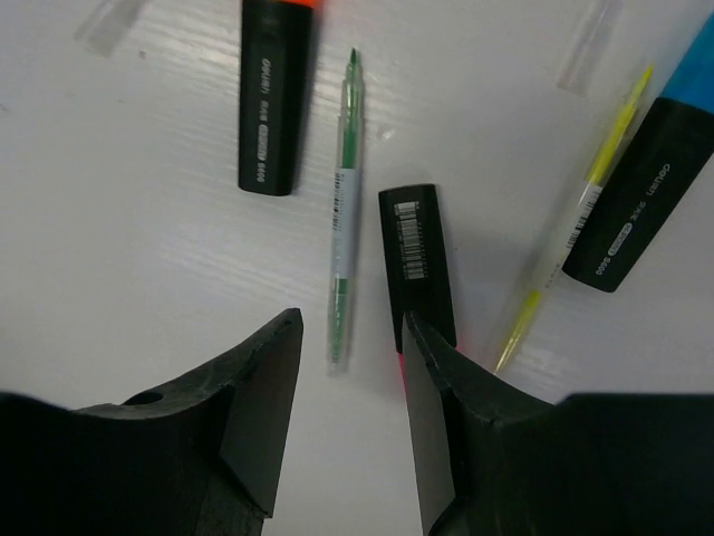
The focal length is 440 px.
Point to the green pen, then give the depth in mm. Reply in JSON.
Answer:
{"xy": [346, 212], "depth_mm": 191}

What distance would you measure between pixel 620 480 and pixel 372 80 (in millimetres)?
171

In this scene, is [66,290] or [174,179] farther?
[66,290]

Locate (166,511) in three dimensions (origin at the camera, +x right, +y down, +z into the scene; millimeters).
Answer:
(-28, 34, 60)

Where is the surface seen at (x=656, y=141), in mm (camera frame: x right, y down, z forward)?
(106, -45, 158)

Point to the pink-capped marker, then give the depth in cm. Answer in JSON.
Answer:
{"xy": [415, 251], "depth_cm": 18.2}

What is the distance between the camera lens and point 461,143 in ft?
0.585

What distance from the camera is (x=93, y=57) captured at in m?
0.187

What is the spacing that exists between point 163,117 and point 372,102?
3.64 inches

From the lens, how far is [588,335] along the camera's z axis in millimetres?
196

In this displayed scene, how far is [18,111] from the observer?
0.199 meters

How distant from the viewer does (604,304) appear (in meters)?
0.191

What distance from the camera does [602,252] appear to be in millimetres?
173

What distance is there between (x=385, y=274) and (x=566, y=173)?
8.6 cm

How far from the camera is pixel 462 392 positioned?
0.080m

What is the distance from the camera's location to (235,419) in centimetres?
8.0

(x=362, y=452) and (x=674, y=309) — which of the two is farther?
(x=362, y=452)

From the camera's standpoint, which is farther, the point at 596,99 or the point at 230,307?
the point at 230,307
